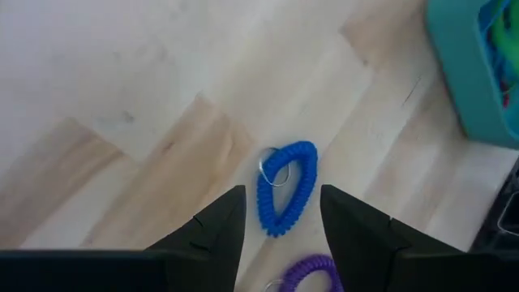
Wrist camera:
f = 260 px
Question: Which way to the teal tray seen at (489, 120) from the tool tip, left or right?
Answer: right

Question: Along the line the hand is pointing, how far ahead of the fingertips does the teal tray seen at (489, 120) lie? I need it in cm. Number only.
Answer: 9

